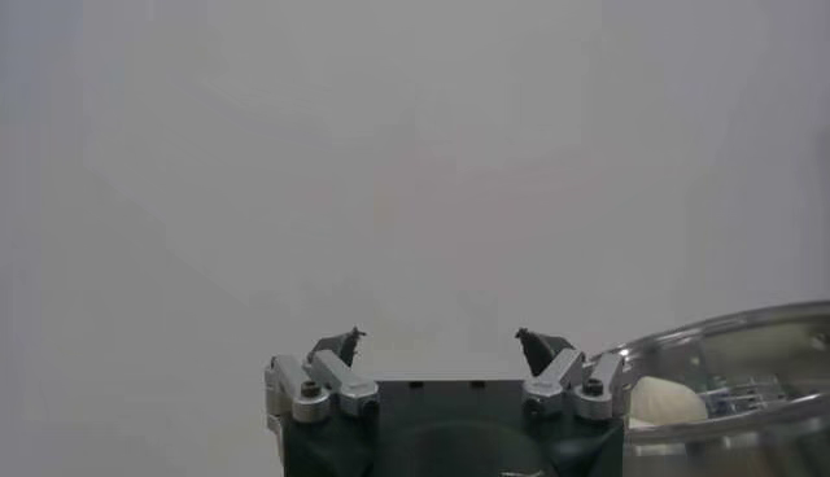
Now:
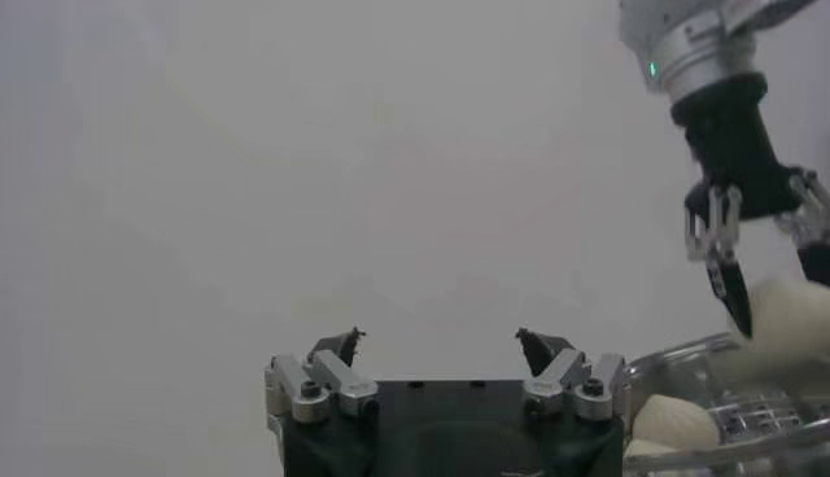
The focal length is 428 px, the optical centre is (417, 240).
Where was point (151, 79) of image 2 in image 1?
[146, 48]
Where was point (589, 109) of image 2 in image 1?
[592, 93]
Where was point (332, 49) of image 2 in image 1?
[333, 23]
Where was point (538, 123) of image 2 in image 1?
[540, 106]
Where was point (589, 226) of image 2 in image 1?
[587, 211]
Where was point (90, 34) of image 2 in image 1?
out of view
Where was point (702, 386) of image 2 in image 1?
[694, 370]
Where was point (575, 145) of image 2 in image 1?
[576, 129]
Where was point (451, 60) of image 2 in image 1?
[454, 38]
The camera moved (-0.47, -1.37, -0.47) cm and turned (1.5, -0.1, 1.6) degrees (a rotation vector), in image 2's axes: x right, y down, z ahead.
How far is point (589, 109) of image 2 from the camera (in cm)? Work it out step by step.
Same point in image 1: (592, 93)
Lens distortion: small
With the camera's turn undone = (592, 93) rotated by (-1.5, 0.1, -1.6) degrees = (587, 101)
Disparity in y = 101 - 109 = -8 px, too small to triangulate
Depth ≈ 74.1 cm
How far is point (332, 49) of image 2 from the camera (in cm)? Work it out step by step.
Same point in image 1: (333, 23)
Lens distortion: small
With the camera's turn undone = (333, 23) rotated by (-1.5, 0.1, -1.6) degrees = (329, 39)
Disparity in y = 39 - 49 = -10 px
Pixels from centre = 39 - 240 = -201 px
Depth = (focal length × move down - pixels from centre × move ahead) / disparity = (428 × (-1.37) - (-201) × (-0.47)) / (-10) = (-586.36 - 94.47) / (-10) = -680.83 / (-10) = 68.1 cm
